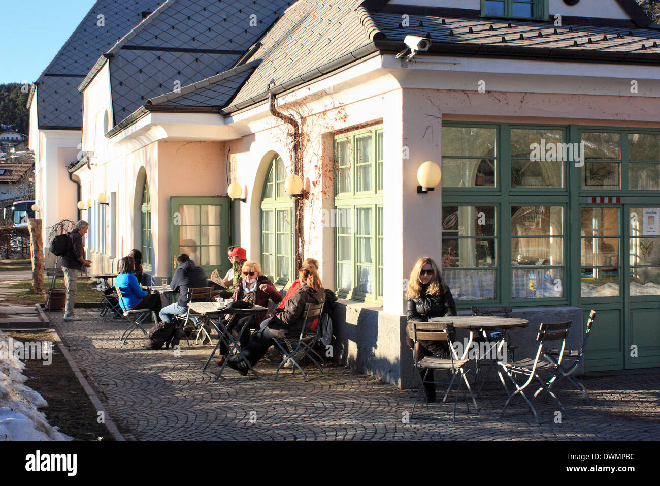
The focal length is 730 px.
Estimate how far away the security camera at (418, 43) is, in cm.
728.9
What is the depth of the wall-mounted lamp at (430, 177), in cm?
795.3
